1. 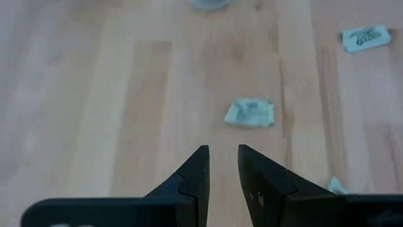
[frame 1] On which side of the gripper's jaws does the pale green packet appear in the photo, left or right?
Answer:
right
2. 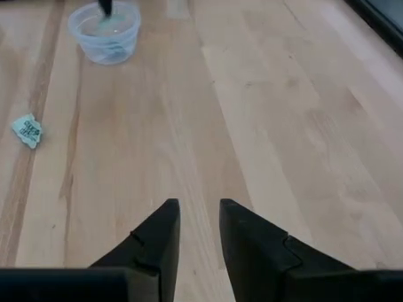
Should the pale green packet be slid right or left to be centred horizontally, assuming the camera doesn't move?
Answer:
right
